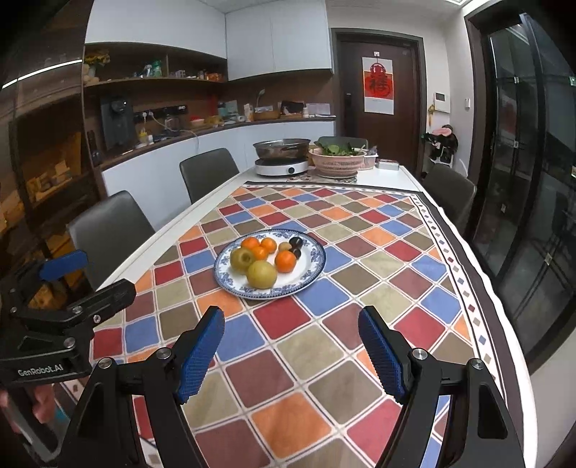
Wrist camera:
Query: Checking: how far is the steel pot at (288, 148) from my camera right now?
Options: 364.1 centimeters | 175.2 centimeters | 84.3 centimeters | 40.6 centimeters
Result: 84.3 centimeters
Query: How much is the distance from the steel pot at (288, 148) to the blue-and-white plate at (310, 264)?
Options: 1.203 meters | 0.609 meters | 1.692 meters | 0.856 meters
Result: 0.609 meters
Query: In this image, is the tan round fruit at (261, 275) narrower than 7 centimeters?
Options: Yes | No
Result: Yes
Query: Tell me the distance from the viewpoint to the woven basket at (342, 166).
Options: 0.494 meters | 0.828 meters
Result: 0.828 meters
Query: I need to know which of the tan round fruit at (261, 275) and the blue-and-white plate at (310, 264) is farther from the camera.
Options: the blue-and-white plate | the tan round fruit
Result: the blue-and-white plate
